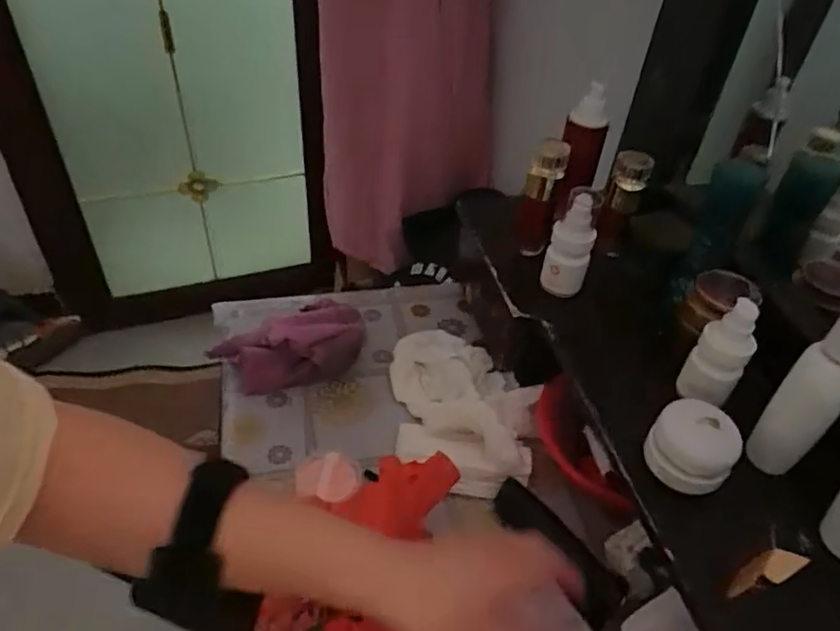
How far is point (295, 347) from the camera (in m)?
0.67
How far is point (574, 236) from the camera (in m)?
0.59
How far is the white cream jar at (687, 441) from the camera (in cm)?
47.2
